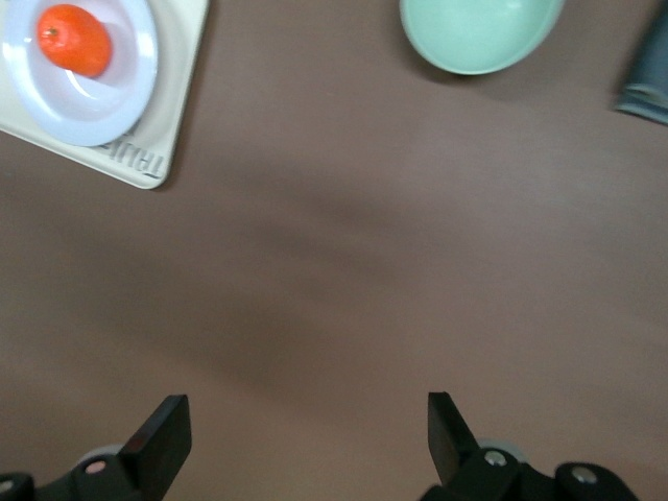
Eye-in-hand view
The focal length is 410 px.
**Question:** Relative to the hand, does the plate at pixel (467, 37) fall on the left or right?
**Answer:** right

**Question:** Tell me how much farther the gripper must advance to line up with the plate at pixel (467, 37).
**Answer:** 10.6 inches

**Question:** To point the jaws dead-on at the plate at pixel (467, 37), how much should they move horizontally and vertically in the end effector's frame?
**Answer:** right: 5.7 inches, up: 9.7 inches

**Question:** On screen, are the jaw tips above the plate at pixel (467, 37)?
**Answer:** no

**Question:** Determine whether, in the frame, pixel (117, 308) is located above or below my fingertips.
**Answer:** above

